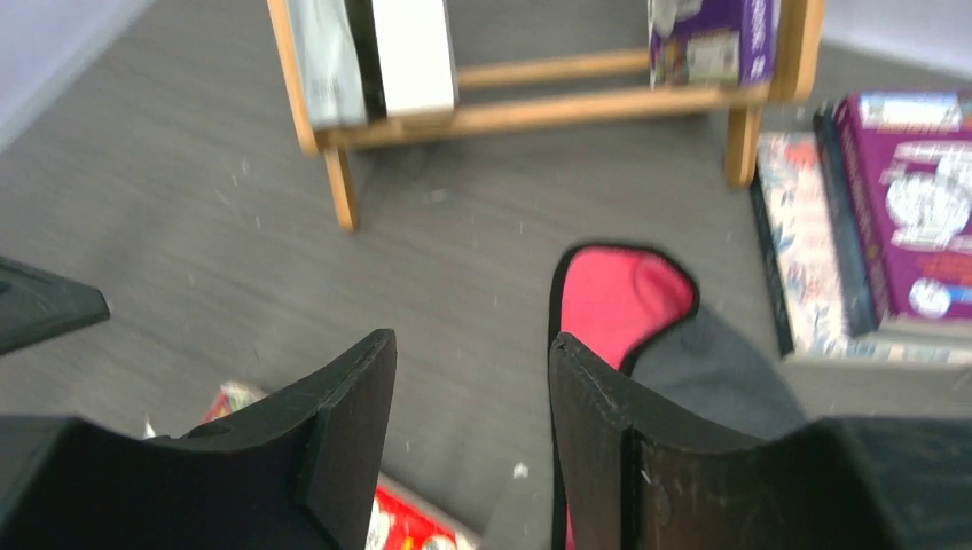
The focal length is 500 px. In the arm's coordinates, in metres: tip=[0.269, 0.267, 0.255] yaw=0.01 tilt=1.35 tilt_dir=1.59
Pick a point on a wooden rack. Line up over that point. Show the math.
Wooden rack: at (639, 102)
Where the gripper would land: (493, 453)
Offset right in the picture ≈ 0.115 m
Offset up in the picture ≈ 0.231 m
Picture right, in the arm's axes = (cos(yaw), sin(yaw)) = (cos(0.01), sin(0.01)) = (1.000, 0.010)
Picture up, in the arm's axes = (-sin(yaw), cos(yaw)) = (-0.010, 1.000)
Move = offset right × picture right + offset up × picture up = 0.115 × (1.000, 0.010) + 0.231 × (-0.010, 1.000) = (0.113, 0.232) m
New position = tip + move = (0.269, 0.267) + (0.113, 0.232) = (0.382, 0.499) m
Length of the move = √(0.113² + 0.232²) = 0.258 m
Lined up already (within 0.02 m)? 0.258 ≥ 0.02, so no
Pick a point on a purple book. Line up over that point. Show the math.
Purple book: at (906, 128)
Where the gripper would land: (493, 453)
Offset right in the picture ≈ 0.323 m
Offset up in the picture ≈ 0.222 m
Picture right, in the arm's axes = (cos(yaw), sin(yaw)) = (cos(0.01), sin(0.01)) = (1.000, 0.010)
Picture up, in the arm's axes = (-sin(yaw), cos(yaw)) = (-0.010, 1.000)
Move = offset right × picture right + offset up × picture up = 0.323 × (1.000, 0.010) + 0.222 × (-0.010, 1.000) = (0.321, 0.225) m
New position = tip + move = (0.269, 0.267) + (0.321, 0.225) = (0.590, 0.492) m
Length of the move = √(0.321² + 0.225²) = 0.392 m
Lined up already (within 0.02 m)? 0.392 ≥ 0.02, so no
